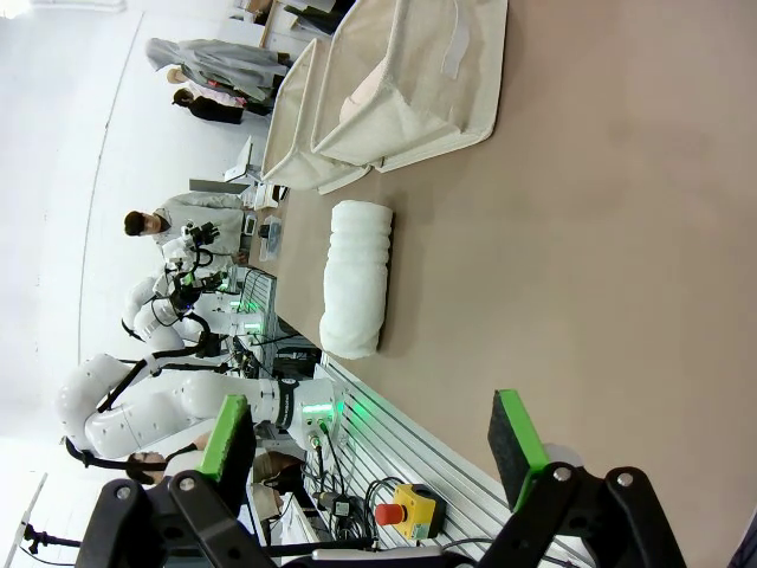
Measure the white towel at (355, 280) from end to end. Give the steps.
True size: about 21.2 cm
Edges: (349, 359), (362, 201)
Apparent size = sqrt((362 - 349)^2 + (359 - 201)^2) = 159 px
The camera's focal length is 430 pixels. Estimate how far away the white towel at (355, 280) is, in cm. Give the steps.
Depth = focal length * true size / apparent size = 430 * 21.2 / 159 = 57.3 cm
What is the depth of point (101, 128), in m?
4.279
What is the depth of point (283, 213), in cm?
216.6
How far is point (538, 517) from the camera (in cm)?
8.1
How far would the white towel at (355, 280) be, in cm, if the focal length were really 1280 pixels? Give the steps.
Depth = focal length * true size / apparent size = 1280 * 21.2 / 159 = 170.7 cm
